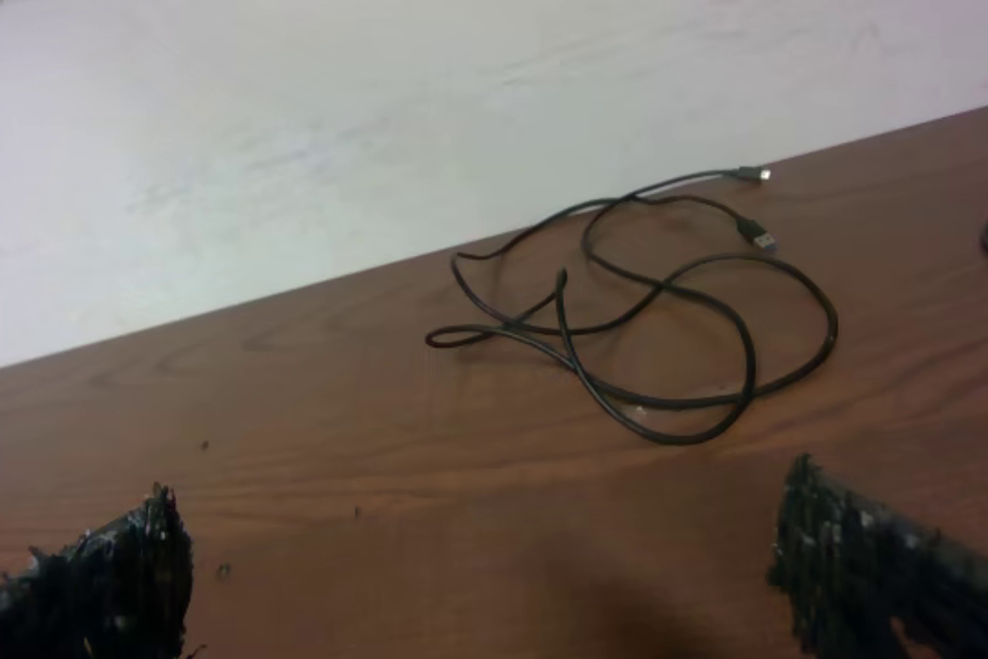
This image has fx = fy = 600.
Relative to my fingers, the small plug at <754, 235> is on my right.
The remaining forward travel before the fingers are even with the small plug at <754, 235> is 35.8 centimeters.
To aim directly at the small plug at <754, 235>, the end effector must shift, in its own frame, down.
